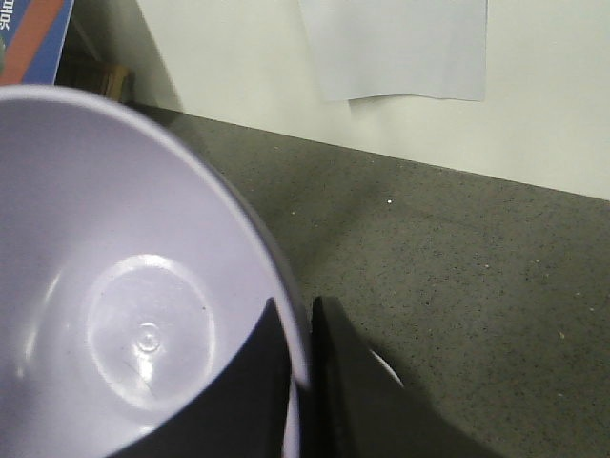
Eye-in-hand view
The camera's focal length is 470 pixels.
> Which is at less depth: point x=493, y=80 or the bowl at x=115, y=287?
The bowl at x=115, y=287.
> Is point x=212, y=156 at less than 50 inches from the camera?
Yes.
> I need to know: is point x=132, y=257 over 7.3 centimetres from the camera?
Yes.
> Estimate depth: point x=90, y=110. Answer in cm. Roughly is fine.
11 centimetres.
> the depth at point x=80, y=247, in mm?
156 millimetres.
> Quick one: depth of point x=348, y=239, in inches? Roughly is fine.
24 inches.
